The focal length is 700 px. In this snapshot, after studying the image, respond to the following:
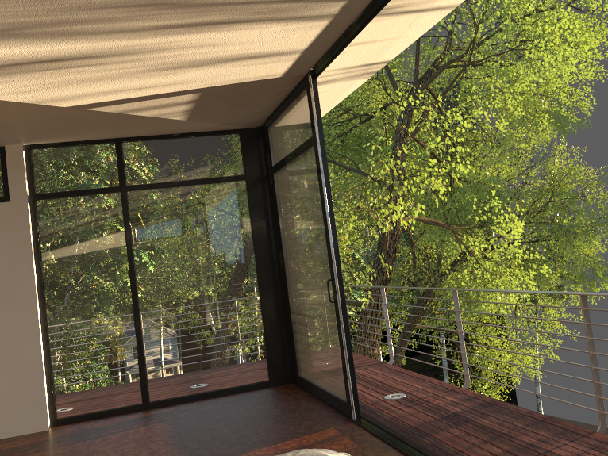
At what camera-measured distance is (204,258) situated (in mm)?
6667

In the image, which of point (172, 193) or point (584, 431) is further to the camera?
point (172, 193)

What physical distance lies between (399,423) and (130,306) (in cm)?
290

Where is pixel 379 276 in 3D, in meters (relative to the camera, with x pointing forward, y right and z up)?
(10.25, 1.10, -0.70)

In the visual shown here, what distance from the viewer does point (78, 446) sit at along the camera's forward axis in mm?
5400

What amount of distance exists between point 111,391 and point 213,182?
210 cm

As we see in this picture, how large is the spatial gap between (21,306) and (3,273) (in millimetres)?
325

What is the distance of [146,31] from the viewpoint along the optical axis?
3.21 meters

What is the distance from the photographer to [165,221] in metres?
6.61

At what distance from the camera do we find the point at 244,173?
22.4 feet

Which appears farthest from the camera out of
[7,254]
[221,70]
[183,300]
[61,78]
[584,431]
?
[183,300]

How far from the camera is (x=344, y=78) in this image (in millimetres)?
5708

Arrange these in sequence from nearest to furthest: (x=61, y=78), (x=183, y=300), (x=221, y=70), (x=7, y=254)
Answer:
(x=61, y=78) < (x=221, y=70) < (x=7, y=254) < (x=183, y=300)

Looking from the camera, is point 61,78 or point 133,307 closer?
point 61,78

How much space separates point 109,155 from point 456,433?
4013 millimetres

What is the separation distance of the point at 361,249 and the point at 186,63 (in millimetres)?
35392

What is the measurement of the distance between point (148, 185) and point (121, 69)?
2.95 metres

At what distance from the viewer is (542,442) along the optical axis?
387 centimetres

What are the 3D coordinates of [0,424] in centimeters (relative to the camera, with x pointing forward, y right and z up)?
(607, -253, -164)

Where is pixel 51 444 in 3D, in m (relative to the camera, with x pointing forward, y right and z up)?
(5.58, -1.94, -1.66)

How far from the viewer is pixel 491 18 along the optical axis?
9.65 m

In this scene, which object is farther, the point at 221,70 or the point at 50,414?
the point at 50,414

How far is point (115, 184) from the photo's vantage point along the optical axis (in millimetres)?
6520
